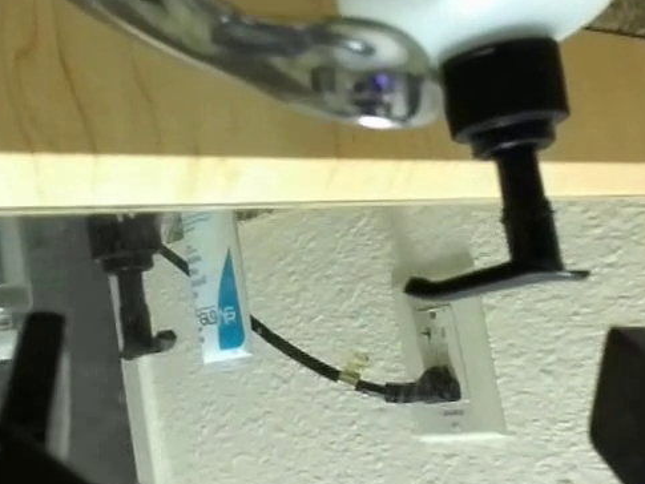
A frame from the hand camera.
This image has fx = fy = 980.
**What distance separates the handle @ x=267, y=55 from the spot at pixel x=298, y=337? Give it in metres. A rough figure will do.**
0.65 metres

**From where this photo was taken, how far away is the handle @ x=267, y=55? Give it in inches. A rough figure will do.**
6 inches

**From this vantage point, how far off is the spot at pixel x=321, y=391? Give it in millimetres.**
785 millimetres

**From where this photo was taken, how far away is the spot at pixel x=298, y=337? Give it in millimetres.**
797 millimetres

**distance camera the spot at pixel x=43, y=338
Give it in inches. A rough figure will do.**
5 inches

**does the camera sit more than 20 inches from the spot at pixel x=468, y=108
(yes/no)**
no

